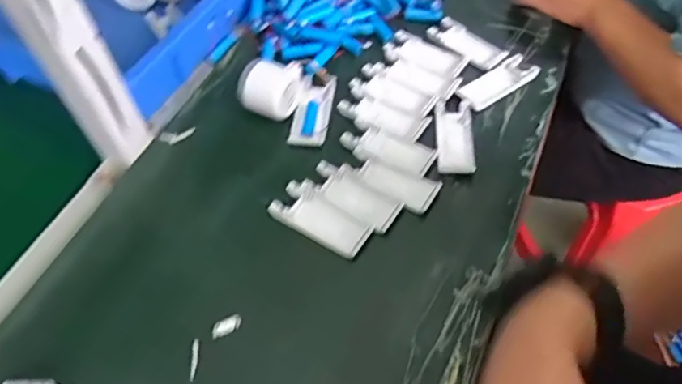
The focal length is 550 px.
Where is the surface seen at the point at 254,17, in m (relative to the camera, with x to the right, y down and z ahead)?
(-0.113, -0.233, 0.733)

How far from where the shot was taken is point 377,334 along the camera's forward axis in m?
0.514

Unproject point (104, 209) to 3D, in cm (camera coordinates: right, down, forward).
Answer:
(-25.3, 1.8, 61.1)

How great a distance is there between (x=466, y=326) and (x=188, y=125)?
0.386 metres

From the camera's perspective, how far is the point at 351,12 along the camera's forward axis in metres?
0.735

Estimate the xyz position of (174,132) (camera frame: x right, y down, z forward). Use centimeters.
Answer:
(-19.0, -6.9, 64.4)

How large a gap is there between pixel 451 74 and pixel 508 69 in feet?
0.239

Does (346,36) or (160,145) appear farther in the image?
(346,36)

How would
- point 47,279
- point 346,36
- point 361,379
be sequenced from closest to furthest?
point 361,379, point 47,279, point 346,36

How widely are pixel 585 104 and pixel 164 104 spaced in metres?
0.612

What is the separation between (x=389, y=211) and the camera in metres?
0.560

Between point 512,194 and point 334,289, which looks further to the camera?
point 512,194

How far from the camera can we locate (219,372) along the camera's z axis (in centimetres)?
49.1

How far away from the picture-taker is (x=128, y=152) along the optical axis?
1.968 feet

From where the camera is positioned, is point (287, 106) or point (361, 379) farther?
point (287, 106)

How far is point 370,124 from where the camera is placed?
0.632 meters

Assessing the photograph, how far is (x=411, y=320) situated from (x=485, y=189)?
0.205 meters

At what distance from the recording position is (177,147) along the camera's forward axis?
0.639 m

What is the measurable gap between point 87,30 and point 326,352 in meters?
0.358

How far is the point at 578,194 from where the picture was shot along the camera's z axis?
0.900m

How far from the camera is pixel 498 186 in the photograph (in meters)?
0.635

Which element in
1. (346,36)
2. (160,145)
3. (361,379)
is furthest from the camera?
(346,36)

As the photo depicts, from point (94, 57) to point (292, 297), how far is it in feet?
0.942
